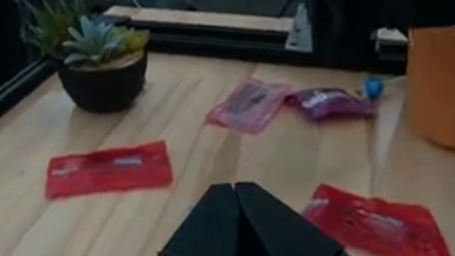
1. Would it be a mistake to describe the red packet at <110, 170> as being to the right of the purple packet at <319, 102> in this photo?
yes
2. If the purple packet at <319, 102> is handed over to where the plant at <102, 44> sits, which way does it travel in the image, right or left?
left
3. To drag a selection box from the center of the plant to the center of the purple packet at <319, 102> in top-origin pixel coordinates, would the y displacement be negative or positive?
positive
